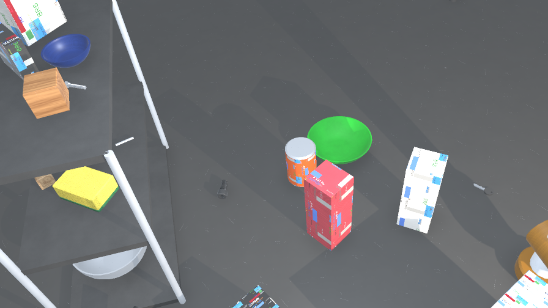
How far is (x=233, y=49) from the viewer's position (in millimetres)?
1631

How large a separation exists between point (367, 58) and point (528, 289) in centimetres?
90.5

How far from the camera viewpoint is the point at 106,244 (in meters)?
0.850

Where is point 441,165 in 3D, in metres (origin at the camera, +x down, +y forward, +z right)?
(0.023, 0.961, 0.335)

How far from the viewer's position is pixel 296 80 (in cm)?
148.8

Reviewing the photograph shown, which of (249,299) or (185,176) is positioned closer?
(249,299)

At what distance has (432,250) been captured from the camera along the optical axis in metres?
1.053

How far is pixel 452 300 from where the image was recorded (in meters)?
0.974

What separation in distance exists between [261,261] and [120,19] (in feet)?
2.008

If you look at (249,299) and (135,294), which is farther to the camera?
(135,294)

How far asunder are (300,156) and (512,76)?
738 millimetres

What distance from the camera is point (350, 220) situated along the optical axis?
106.4 cm

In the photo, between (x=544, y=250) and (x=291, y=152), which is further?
(x=291, y=152)

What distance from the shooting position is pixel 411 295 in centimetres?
98.8

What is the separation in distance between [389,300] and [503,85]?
0.774 meters

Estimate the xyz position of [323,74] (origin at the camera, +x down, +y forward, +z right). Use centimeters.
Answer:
(-24.8, 149.9, 15.5)

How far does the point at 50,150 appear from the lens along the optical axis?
2.290 ft

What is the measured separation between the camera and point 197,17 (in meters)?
1.789

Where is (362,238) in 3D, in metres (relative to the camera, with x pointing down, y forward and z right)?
(0.190, 1.090, 0.200)

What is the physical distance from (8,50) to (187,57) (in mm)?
879

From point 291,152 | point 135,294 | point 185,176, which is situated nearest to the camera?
point 135,294

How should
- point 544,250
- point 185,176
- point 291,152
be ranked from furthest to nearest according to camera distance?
point 185,176 → point 291,152 → point 544,250

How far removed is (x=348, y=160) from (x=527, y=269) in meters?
0.472
